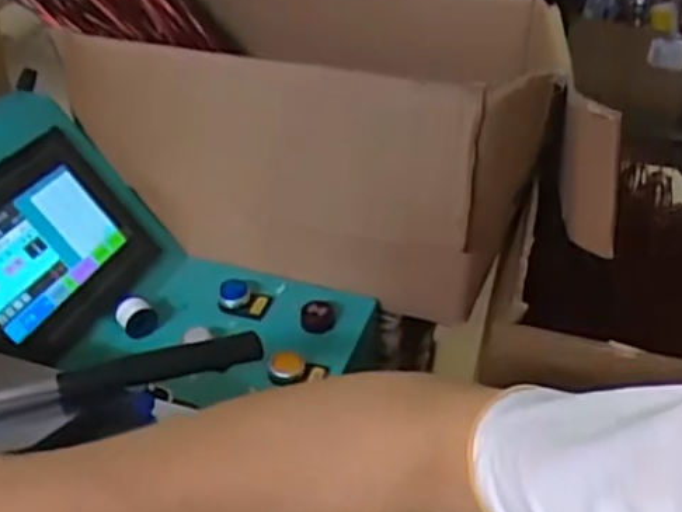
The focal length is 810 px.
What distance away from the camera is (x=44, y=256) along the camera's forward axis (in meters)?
0.66

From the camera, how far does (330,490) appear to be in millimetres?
366

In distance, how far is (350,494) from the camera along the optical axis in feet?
1.22

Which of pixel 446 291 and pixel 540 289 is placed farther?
pixel 540 289

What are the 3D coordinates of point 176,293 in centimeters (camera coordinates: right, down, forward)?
(-14.7, 3.4, 72.4)

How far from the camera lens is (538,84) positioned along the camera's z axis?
0.65m

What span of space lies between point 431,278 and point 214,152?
21.9 centimetres

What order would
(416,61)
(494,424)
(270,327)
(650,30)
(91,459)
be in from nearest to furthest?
(91,459) → (494,424) → (270,327) → (416,61) → (650,30)

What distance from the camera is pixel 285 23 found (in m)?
0.90

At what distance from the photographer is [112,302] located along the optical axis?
692 millimetres

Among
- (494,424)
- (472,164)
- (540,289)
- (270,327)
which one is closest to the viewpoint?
(494,424)

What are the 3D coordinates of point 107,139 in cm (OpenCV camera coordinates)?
(-21.3, -10.6, 73.4)

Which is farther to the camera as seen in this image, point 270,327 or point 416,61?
point 416,61

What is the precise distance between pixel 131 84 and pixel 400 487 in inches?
16.95

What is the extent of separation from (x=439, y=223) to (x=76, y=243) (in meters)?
0.31

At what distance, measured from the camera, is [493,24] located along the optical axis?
82.0cm

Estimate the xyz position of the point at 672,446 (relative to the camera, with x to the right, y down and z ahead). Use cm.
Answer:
(11.9, 6.8, 29.2)

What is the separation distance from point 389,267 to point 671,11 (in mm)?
2204

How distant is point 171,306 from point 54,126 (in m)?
0.19

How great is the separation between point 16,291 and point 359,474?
37.9 cm

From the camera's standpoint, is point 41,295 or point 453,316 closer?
point 41,295

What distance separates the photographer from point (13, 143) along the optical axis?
680mm

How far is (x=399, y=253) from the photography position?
0.70 metres
